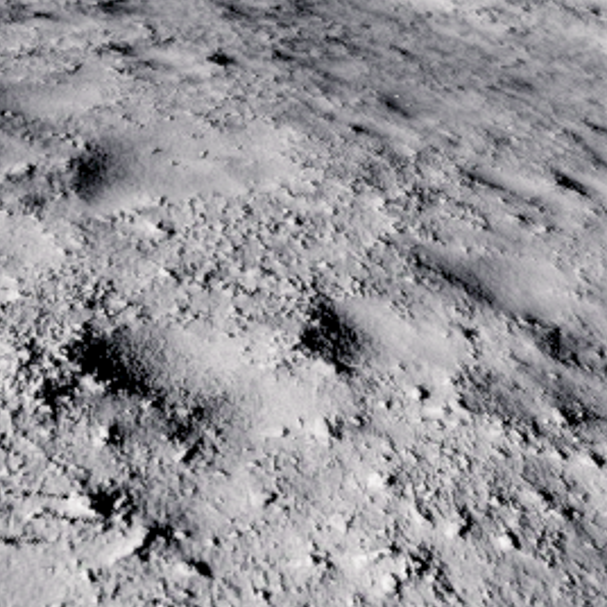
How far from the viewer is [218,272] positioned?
4.16 meters

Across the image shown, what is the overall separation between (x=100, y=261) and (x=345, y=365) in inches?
59.8

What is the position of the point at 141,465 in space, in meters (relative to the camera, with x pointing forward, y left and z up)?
(2.73, 0.58, -0.61)

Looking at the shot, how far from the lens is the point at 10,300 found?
3.71 m

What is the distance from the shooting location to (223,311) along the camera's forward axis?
3794 millimetres

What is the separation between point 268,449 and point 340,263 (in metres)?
1.79

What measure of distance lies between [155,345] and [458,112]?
6274mm

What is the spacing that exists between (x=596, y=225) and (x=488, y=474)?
11.9 ft

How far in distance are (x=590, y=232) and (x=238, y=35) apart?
6.16 metres

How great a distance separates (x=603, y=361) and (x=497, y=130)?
5.05 m

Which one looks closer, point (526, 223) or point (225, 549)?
point (225, 549)

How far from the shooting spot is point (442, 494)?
106 inches

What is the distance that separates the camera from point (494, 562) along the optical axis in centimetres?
238

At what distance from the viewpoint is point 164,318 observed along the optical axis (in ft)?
12.1

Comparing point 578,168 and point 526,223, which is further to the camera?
point 578,168

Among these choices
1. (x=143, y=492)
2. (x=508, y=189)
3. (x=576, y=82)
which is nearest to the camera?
(x=143, y=492)

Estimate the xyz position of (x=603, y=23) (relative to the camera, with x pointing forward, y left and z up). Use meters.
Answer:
(20.91, -8.56, 7.75)

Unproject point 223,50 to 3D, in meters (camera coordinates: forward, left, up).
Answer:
(9.17, 0.83, 2.80)

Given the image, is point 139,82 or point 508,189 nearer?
point 508,189

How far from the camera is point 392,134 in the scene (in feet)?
23.8

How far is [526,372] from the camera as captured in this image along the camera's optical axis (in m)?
3.55

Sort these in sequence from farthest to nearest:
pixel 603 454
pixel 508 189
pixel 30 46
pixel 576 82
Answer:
pixel 576 82 > pixel 30 46 > pixel 508 189 > pixel 603 454

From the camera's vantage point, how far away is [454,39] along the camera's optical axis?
14481 millimetres
